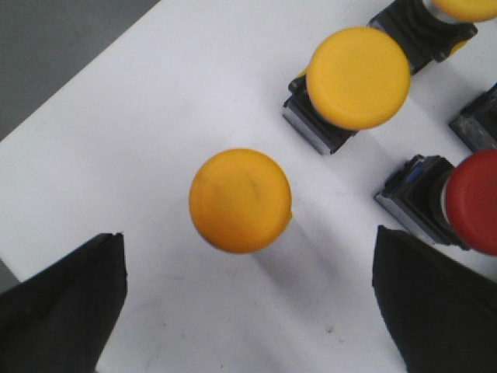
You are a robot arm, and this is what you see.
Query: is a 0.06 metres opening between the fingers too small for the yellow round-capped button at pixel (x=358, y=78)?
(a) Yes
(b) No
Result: b
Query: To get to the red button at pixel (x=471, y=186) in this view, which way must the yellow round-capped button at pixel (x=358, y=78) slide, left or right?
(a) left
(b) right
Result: b
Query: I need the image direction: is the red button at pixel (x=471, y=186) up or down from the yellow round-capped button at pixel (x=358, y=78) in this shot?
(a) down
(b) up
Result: a
